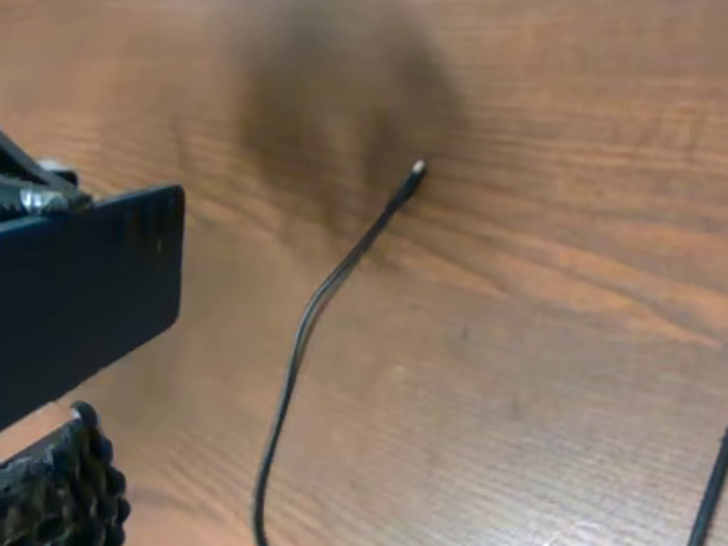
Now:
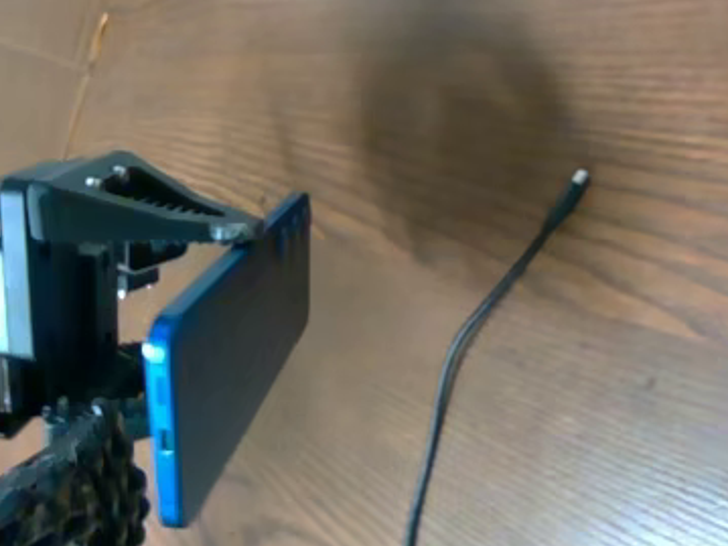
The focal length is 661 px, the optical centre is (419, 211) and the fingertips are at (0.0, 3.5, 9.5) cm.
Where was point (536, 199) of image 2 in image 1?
[383, 187]
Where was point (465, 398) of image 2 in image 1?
[314, 358]
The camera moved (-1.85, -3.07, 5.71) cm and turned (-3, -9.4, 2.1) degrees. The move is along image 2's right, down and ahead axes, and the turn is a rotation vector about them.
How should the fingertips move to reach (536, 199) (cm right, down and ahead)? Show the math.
Match in image 1: (383, 187)
Lens distortion: small
With the camera's turn undone = (383, 187) rotated by (3, 9.4, -2.1) degrees = (490, 151)
Shift in y = 151 − 199 = -48 px
Pixels from centre = 151 − 211 = -60 px
Depth = (focal length × move down − pixels from centre × move ahead) / shift = (661 × (-3.07) − (-60) × 5.71) / (-48) = (-2029.27 − (-342.6)) / (-48) = -1686.67 / (-48) = 35.1 cm
Right of the camera = (x − centre x) × depth / focal length = (536 − 419) × 35.1 / 661 = 6.2 cm
Down from the camera = (y − centre y) × depth / focal length = (199 − 211) × 35.1 / 661 = -0.6 cm
Offset = (right, down, depth) − fingertips = (6.2, -0.6, 35.1) − (0.0, 3.5, 9.5) = (6.2, -4.1, 25.6) cm
Between the fingers? no
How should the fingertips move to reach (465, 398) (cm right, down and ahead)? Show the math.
Match in image 1: (314, 358)
Lens distortion: small
With the camera's turn undone = (314, 358) rotated by (3, 9.4, -2.1) degrees = (429, 322)
Shift in y = 322 − 398 = -76 px
Pixels from centre = 322 − 211 = 111 px
Depth = (focal length × move down − pixels from centre × move ahead) / shift = (661 × (-3.07) − 111 × 5.71) / (-76) = (-2029.27 − 633.81) / (-76) = -2663.08 / (-76) = 35.0 cm
Right of the camera = (x − centre x) × depth / focal length = (465 − 419) × 35.0 / 661 = 2.4 cm
Down from the camera = (y − centre y) × depth / focal length = (398 − 211) × 35.0 / 661 = 9.9 cm
Offset = (right, down, depth) − fingertips = (2.4, 9.9, 35.0) − (0.0, 3.5, 9.5) = (2.4, 6.4, 25.5) cm
Between the fingers? no
